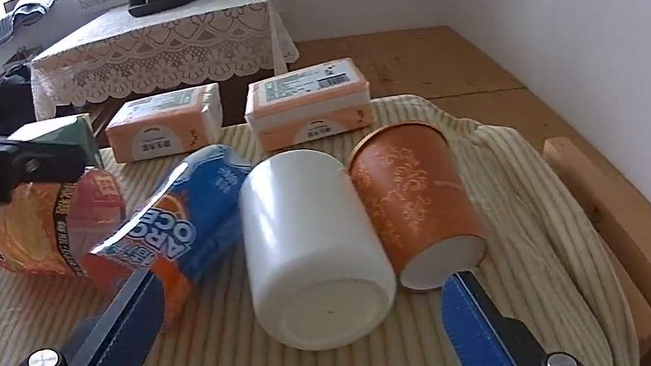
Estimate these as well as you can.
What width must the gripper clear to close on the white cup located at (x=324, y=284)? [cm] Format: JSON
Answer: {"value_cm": 6.7}
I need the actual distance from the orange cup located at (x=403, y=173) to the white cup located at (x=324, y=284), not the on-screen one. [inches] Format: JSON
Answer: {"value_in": 3.4}
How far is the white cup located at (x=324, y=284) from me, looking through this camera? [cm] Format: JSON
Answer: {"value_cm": 18.7}
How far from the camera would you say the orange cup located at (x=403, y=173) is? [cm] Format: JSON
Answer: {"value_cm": 23.9}
